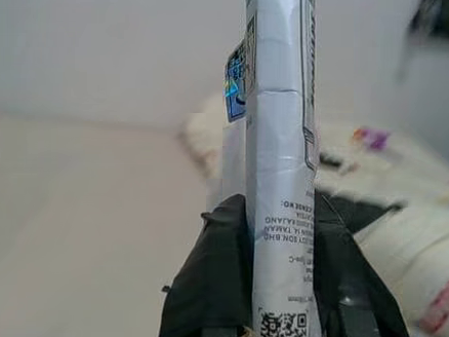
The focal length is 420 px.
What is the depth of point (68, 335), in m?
0.37
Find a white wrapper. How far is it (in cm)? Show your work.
Pixel: (280, 38)
Opposite edges: (246, 162), (317, 162)
Apparent size = 317 - 246 = 71 px
True size ≈ 1.4 cm
Distance = focal length * true size / apparent size = 420 * 1.4 / 71 = 8.3 cm
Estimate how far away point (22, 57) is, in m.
0.85
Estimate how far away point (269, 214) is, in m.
0.08
